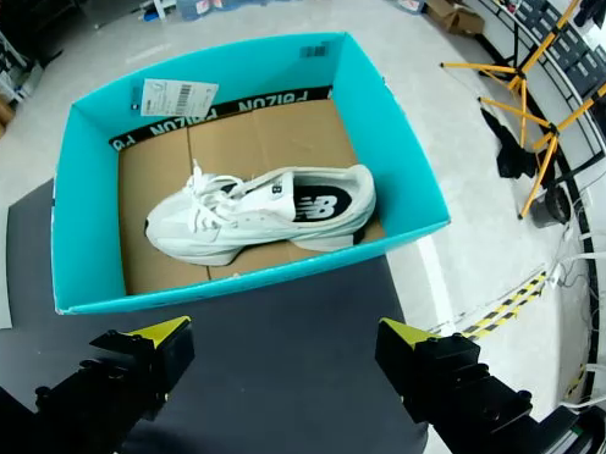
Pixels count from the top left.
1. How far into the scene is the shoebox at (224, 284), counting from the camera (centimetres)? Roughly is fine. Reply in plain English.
The shoebox at (224, 284) lies at roughly 20 cm from the camera.
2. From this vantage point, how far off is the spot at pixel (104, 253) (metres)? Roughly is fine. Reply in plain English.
The spot at pixel (104, 253) is at a depth of 0.28 m.
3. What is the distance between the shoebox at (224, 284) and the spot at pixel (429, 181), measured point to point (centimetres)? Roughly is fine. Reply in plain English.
The estimated distance from the spot at pixel (429, 181) to the shoebox at (224, 284) is 21 cm.
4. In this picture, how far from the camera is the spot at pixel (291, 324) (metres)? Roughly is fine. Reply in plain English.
Relative to the camera, the spot at pixel (291, 324) sits at a depth of 0.33 m.
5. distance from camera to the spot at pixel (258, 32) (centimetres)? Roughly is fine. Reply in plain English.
The depth of the spot at pixel (258, 32) is 155 cm.
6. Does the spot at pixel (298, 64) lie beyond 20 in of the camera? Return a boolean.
false
